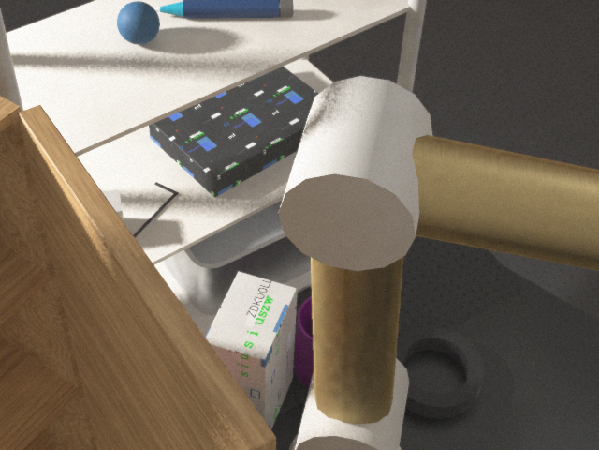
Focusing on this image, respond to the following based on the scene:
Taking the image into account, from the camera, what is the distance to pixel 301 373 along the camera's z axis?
1.098 meters

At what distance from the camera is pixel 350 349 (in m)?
0.794

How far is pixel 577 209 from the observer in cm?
67.8

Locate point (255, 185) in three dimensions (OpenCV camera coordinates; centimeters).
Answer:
(-4.8, -4.3, 105.5)

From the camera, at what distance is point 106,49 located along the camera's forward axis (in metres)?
0.910

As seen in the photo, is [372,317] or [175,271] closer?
[372,317]

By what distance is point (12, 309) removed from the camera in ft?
2.084

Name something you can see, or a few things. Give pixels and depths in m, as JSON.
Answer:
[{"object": "marker", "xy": [229, 8], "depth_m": 0.937}, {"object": "box", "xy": [238, 130], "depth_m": 1.069}]

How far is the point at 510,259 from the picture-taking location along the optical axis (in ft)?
7.685

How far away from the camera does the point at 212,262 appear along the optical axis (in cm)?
121.4

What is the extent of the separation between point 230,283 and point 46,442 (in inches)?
12.61

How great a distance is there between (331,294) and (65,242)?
0.243 meters

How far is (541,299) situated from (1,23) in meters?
0.766

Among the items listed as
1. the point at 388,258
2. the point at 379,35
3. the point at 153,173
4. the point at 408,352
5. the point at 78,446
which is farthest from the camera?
the point at 379,35

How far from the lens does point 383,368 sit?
2.716ft

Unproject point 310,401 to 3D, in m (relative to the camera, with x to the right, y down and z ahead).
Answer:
(0.010, 0.167, 0.919)

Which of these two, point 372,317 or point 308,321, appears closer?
point 372,317

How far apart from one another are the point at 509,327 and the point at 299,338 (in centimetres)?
27.8
